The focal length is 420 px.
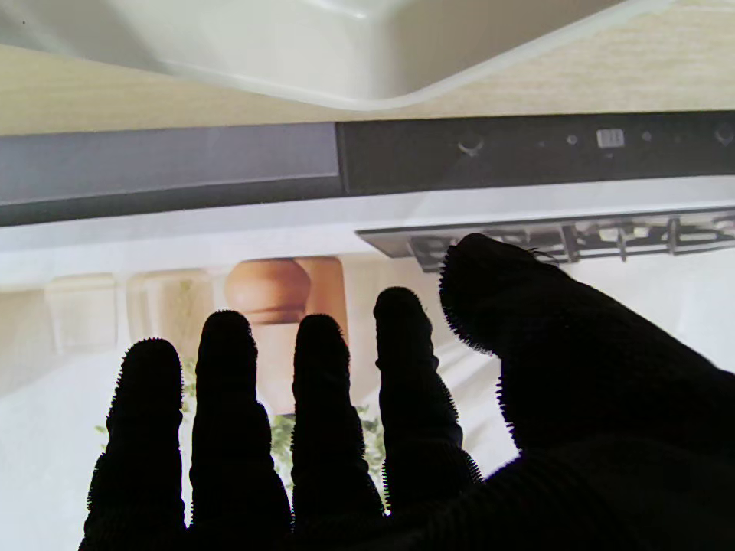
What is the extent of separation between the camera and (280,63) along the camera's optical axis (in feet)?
0.64

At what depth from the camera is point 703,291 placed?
415 millimetres

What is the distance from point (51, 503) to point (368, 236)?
37.8cm

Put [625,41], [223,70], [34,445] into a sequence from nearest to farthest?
1. [223,70]
2. [625,41]
3. [34,445]

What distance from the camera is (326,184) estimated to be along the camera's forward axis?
1.291 feet

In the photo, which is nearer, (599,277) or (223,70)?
(223,70)

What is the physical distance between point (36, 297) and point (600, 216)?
53.8cm

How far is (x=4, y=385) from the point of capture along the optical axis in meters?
0.37

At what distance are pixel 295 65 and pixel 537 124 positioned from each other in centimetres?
29.1

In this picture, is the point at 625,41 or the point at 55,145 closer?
the point at 625,41

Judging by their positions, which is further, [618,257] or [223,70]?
[618,257]

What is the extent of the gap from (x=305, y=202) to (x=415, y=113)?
0.13 metres

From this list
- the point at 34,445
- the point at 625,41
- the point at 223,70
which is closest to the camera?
the point at 223,70

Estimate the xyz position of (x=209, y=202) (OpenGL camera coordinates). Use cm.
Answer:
(-14.8, 6.8, -38.7)

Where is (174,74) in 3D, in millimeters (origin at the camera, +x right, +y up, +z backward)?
(-80, 83, -171)

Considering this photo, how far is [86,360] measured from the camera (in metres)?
0.37

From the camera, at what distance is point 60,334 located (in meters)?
0.37

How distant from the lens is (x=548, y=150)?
0.41 metres

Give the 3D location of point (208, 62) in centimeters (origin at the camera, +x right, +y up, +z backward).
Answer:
(-6.8, 9.1, -17.7)

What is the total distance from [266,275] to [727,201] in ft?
1.49

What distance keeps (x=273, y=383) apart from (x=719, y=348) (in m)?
0.43

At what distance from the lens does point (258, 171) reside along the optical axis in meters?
0.39

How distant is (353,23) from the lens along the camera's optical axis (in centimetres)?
21.3
